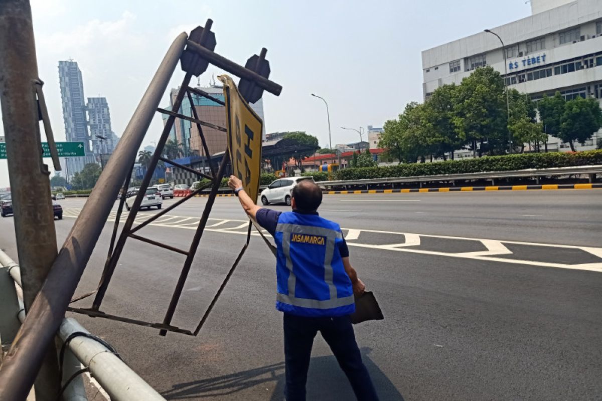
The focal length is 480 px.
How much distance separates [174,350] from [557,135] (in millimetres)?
64848

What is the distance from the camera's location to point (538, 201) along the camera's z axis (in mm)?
15336

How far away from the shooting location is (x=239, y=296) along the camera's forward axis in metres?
6.74

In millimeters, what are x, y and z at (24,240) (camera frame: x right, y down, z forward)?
(-1350, 195, 2328)

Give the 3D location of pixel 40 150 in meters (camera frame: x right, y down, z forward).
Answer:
(-1.27, -0.24, 2.33)

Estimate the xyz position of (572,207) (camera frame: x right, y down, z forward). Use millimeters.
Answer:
(7452, 200, 13109)

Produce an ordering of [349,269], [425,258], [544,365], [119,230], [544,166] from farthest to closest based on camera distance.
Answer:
[544,166] → [119,230] → [425,258] → [544,365] → [349,269]

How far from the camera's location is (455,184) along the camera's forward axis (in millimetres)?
26078

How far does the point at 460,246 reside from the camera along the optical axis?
893 cm

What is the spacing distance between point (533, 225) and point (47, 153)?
33.9 ft

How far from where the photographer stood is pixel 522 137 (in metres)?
45.3

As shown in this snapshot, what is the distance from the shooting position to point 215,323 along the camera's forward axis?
565 centimetres

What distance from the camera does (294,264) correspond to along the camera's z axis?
3.01m

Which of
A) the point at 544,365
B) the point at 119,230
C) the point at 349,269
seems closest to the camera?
the point at 349,269

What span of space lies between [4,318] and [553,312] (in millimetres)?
5019

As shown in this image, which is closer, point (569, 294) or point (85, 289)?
point (569, 294)

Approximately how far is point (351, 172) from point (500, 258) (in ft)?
83.9

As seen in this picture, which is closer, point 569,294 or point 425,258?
point 569,294

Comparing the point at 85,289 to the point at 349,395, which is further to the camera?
the point at 85,289

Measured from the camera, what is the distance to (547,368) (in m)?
3.80

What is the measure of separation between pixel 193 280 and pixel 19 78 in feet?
19.9

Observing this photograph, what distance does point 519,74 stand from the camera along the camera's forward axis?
2687 inches

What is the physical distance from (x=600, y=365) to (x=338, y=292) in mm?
2385
